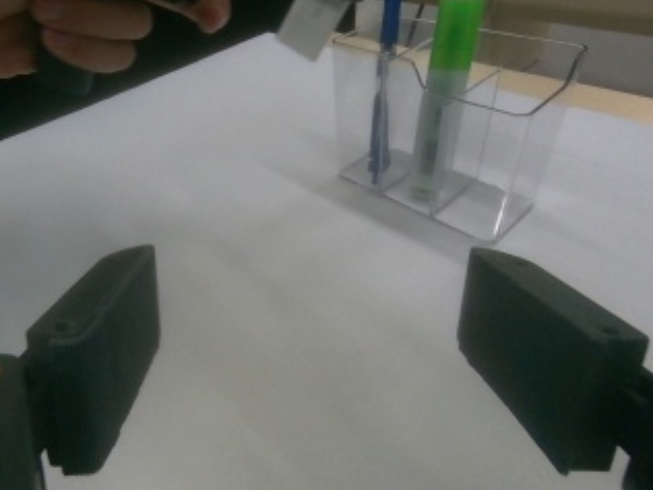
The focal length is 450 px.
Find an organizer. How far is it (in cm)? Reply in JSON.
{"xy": [470, 135], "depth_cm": 24.0}
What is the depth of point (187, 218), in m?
0.330
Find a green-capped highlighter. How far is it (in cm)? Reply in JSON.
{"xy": [459, 19], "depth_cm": 25.6}
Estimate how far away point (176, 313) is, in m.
0.262
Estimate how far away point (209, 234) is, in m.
0.312
